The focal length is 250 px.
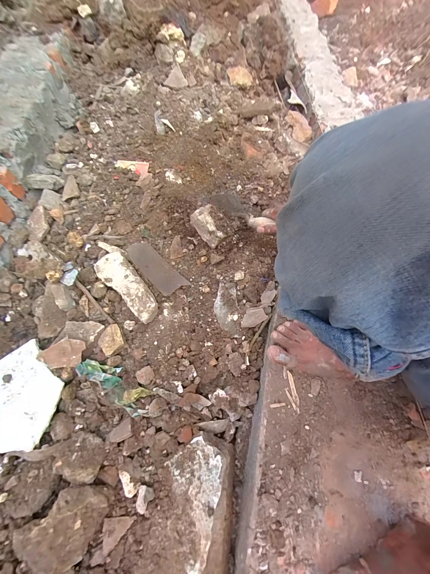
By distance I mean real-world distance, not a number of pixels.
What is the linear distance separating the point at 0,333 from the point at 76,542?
0.373m

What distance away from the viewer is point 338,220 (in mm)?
126

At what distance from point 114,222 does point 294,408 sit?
1.841ft

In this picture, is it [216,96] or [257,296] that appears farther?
[216,96]

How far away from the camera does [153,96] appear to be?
2.353ft

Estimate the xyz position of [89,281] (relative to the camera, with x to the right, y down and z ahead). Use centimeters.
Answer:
(-26.9, -1.1, 53.1)

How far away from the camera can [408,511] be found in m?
0.401

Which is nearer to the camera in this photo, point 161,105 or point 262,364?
point 262,364

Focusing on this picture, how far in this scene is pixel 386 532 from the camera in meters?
0.384

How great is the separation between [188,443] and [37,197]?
67.8cm

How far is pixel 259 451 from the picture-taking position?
16.26 inches

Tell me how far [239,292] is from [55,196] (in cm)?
51.3

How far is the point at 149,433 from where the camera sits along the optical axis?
43.6 centimetres

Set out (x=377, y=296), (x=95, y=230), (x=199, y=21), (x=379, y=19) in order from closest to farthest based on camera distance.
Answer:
(x=377, y=296), (x=95, y=230), (x=199, y=21), (x=379, y=19)

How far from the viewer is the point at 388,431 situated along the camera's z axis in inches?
17.42

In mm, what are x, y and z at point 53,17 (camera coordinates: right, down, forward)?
(-509, -847, 779)

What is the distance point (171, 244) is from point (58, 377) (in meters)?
0.342

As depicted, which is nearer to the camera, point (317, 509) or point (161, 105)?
point (317, 509)

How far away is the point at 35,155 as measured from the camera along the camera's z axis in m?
0.639

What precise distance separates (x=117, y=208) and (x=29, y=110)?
348 mm

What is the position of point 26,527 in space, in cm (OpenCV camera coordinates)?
(-27.3, 34.8, 35.9)

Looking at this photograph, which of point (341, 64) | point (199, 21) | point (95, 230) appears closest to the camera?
point (95, 230)

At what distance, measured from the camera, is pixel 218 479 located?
396mm
